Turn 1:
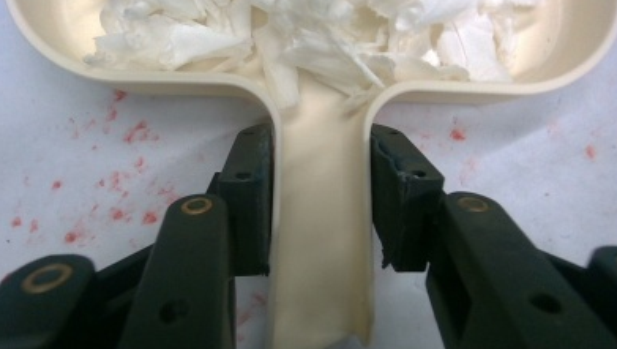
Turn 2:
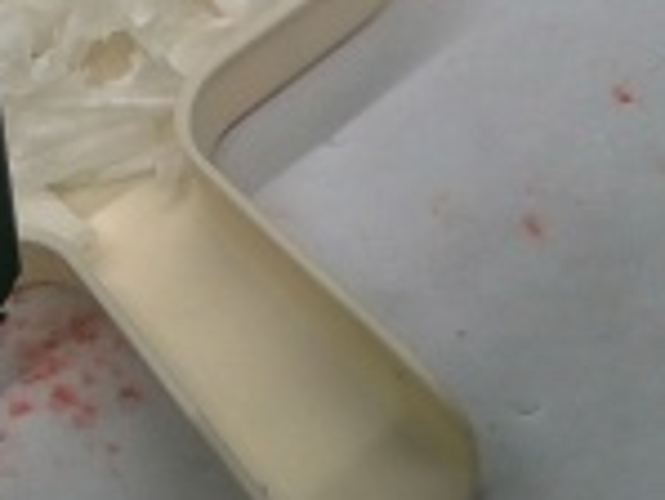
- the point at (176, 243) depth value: 16.0 centimetres
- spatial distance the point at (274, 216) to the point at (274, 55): 2.8 centimetres
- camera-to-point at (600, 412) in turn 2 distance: 13.8 centimetres
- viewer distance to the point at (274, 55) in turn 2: 16.3 centimetres
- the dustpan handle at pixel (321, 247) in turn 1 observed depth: 10.1 centimetres
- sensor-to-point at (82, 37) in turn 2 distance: 16.2 centimetres
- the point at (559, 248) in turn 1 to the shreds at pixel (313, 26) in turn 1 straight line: 10.6 centimetres
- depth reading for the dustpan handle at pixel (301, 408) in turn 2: 14.4 centimetres
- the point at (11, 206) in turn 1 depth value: 10.3 centimetres
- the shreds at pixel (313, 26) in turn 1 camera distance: 9.8 centimetres
